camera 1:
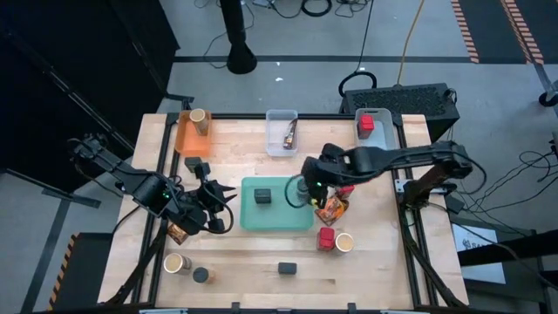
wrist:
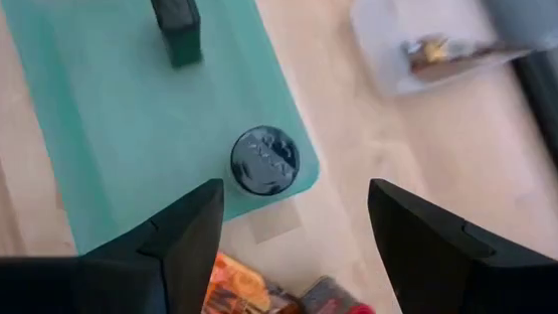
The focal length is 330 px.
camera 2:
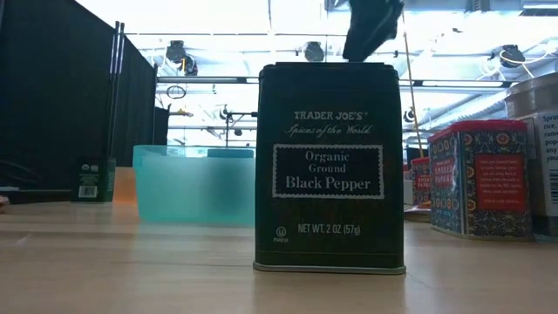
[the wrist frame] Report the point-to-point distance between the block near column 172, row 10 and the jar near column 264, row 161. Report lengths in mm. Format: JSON {"answer_mm": 133}
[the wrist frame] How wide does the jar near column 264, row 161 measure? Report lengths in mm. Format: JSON {"answer_mm": 44}
